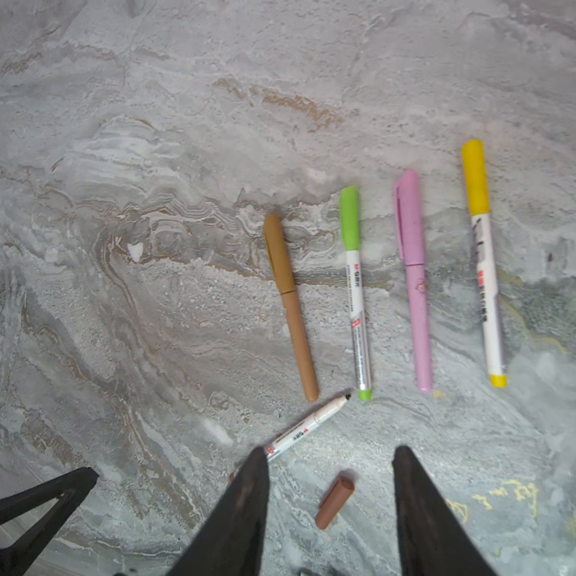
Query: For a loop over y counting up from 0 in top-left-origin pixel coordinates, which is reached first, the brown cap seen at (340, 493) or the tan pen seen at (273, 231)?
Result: the tan pen
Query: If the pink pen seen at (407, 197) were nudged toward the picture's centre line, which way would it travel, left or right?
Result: left
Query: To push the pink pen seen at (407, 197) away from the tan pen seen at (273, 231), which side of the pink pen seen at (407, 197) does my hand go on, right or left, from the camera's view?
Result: left
